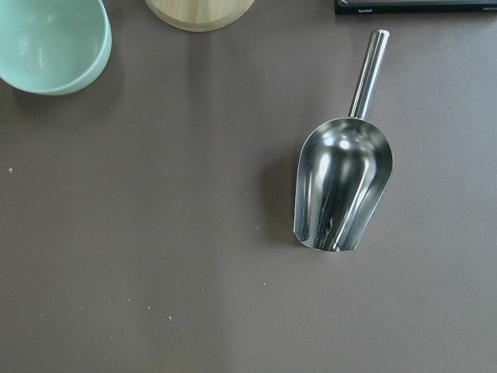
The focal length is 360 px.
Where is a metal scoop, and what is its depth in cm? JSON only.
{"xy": [345, 161], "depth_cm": 39.2}
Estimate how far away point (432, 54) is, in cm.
42.1
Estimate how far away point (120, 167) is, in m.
0.420
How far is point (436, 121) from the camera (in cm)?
41.5
